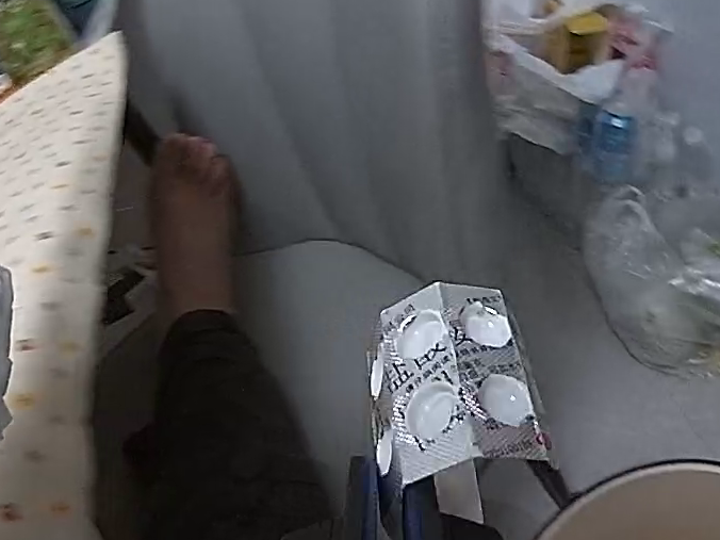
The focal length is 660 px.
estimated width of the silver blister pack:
3.1 centimetres
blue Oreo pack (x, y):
No blue Oreo pack in this image
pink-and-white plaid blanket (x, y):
No pink-and-white plaid blanket in view
